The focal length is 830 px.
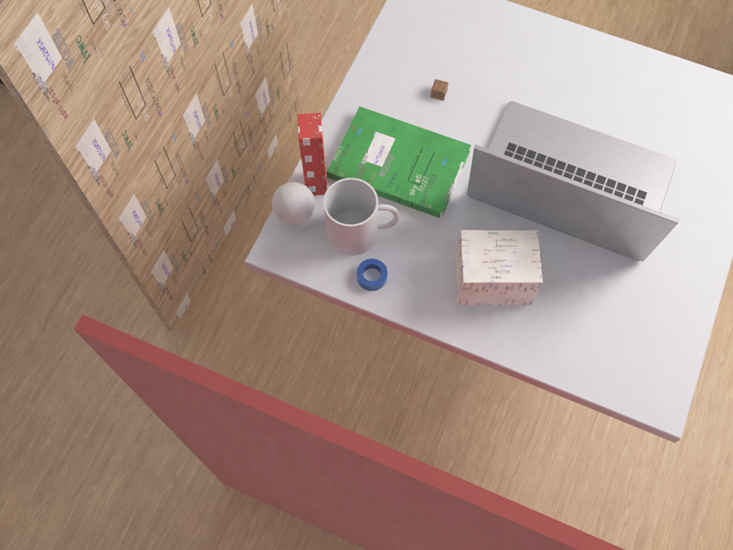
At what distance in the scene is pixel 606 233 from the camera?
4.550ft

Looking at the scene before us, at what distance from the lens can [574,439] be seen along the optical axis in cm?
200.6

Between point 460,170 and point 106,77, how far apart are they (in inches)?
25.06

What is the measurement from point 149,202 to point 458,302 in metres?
0.706

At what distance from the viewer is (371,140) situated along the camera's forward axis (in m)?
1.520

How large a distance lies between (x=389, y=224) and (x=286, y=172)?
92.9 centimetres

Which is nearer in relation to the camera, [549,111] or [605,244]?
[605,244]

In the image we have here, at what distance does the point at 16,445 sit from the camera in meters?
2.002

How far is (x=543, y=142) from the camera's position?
5.014ft

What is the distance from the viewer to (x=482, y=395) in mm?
2049

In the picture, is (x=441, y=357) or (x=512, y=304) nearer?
(x=512, y=304)

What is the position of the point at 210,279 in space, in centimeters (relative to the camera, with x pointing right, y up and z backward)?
(-40.9, -1.2, -217.5)

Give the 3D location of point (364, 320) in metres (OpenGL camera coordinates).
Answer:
(-0.005, -0.117, -2.129)

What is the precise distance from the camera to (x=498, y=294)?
1.370 metres

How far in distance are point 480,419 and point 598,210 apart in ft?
2.777

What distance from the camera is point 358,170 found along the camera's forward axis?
1495 mm

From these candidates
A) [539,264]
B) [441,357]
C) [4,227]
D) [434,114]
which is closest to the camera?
[539,264]
